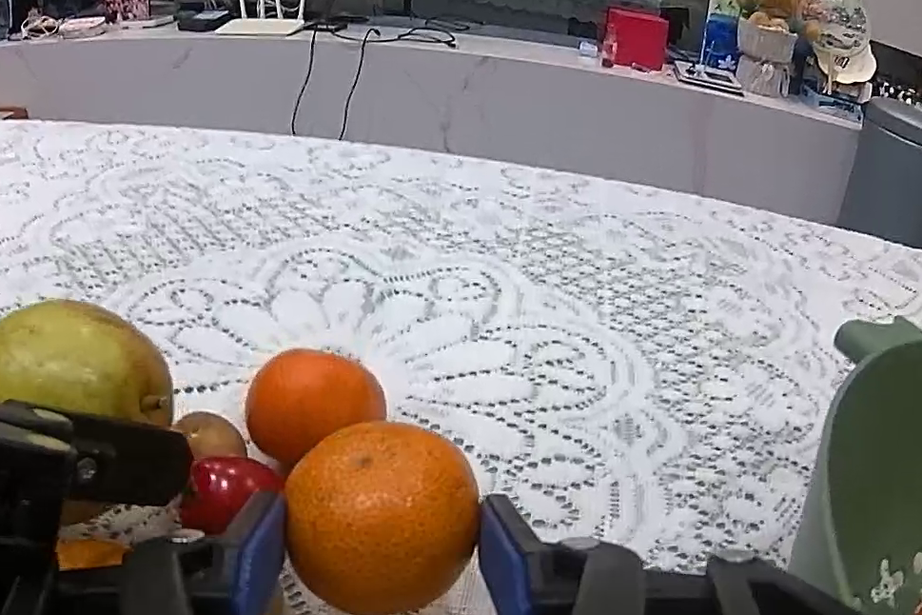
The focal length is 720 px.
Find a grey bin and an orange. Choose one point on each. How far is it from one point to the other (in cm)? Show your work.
Grey bin: pixel (910, 156), depth ≈ 105.8 cm
Orange: pixel (382, 505), depth ≈ 13.4 cm
Gap across the image ≈ 107.6 cm
Depth gap = 105.8 - 13.4 = 92.4 cm
Distance = √(gap across the image² + depth gap²) = √(107.6² + 92.4²) = 141.8 cm
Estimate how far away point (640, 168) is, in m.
1.46
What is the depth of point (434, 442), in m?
0.15
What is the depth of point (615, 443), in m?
0.25
